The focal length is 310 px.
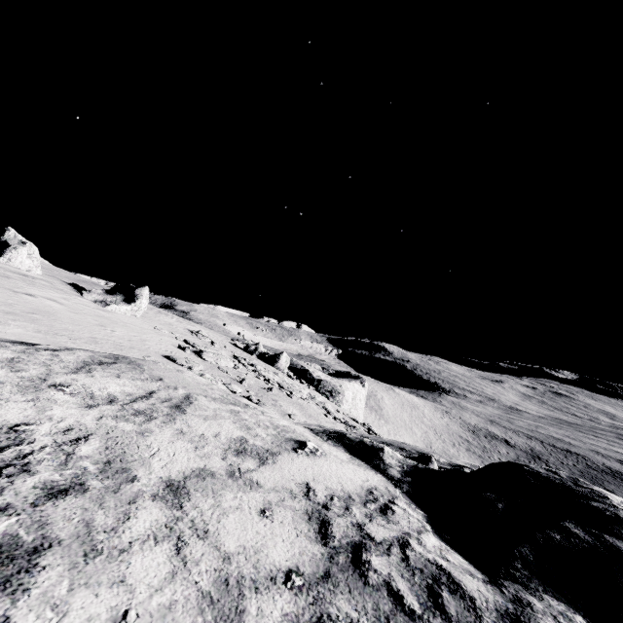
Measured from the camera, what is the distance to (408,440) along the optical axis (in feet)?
224

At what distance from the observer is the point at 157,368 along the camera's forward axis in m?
9.70

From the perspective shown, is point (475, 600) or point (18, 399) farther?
point (18, 399)

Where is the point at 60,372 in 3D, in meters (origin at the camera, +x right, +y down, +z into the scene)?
(-5.78, 1.40, 7.19)

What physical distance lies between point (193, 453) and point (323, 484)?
2639mm

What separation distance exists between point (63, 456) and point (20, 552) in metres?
1.71

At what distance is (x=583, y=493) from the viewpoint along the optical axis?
295 inches

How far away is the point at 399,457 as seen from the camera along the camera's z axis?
9.45 m

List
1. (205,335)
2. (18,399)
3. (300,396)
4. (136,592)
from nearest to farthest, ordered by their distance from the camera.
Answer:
1. (136,592)
2. (18,399)
3. (300,396)
4. (205,335)

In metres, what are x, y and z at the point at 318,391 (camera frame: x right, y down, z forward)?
(1.08, 11.86, 46.00)

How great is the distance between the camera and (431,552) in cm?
516

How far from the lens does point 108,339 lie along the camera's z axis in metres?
14.1

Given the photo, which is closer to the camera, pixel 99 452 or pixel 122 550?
pixel 122 550

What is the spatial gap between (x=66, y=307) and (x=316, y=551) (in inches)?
675

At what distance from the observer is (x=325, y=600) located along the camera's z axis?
12.7 ft

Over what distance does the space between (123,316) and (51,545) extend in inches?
779

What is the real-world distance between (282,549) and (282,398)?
696 inches

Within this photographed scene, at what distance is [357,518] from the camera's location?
548 cm

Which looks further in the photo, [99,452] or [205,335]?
[205,335]

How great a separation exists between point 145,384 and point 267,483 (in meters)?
4.45

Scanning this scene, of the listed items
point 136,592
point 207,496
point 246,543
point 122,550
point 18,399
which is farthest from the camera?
point 18,399

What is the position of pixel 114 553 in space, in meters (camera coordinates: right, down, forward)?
(-2.22, 2.72, 3.50)

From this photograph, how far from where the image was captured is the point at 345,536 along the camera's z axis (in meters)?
4.95
